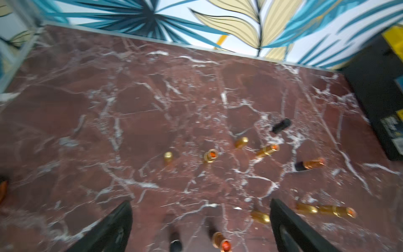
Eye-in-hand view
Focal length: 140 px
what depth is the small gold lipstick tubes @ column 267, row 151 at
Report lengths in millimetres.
Somewhere near 299 millimetres.

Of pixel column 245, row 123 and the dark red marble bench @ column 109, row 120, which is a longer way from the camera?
Probably pixel column 245, row 123.

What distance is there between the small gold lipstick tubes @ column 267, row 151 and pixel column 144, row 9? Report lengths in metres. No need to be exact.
Straight line: 0.45 metres.

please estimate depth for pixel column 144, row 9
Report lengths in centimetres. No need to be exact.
About 37 centimetres.

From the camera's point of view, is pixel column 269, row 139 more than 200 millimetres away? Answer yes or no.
yes

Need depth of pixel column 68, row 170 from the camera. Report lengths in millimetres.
It's 249 millimetres away.

